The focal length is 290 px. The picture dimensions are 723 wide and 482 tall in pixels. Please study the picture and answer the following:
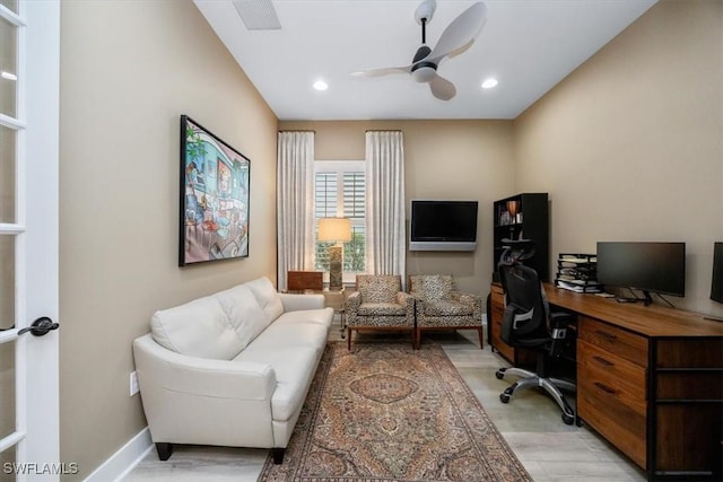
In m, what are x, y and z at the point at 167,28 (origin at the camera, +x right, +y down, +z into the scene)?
(-1.25, -1.37, 1.88)

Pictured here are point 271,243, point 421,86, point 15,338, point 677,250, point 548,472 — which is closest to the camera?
point 15,338

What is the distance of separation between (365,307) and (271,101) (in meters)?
2.83

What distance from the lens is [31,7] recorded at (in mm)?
1019

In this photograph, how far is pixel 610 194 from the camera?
2.61 meters

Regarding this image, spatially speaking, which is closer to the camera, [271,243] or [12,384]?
[12,384]

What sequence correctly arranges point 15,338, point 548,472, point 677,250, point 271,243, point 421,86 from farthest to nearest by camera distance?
point 271,243, point 421,86, point 677,250, point 548,472, point 15,338

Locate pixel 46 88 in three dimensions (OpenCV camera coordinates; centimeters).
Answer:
(-115, -56, 106)

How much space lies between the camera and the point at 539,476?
5.18 ft

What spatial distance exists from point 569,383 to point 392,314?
67.6 inches

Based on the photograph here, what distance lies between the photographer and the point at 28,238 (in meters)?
1.02

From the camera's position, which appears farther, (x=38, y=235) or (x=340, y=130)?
(x=340, y=130)

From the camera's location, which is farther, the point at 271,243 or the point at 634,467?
the point at 271,243

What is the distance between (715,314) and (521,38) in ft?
8.12

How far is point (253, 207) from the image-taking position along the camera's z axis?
3357 mm

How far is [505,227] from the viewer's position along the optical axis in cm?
388

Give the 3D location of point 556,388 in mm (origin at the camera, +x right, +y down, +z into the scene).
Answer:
(1467, 1114, 2188)

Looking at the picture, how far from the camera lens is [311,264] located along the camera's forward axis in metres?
4.24

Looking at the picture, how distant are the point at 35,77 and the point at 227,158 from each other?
1.58 meters

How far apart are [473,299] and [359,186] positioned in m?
2.23

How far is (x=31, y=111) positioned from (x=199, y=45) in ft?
5.26

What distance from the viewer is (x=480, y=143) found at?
170 inches

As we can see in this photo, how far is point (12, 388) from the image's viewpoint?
1005 millimetres
